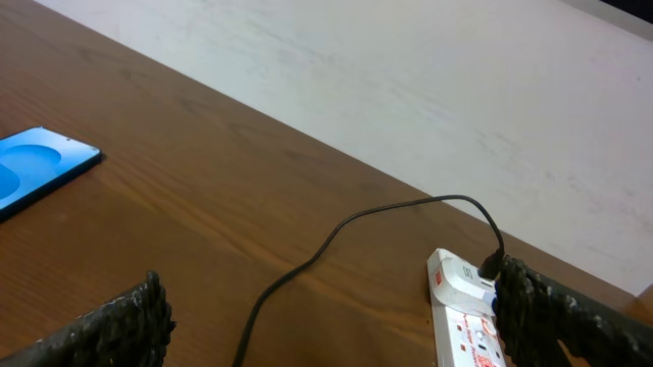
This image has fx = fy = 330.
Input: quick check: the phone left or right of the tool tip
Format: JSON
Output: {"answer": "left"}
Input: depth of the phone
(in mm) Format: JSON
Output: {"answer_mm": 313}
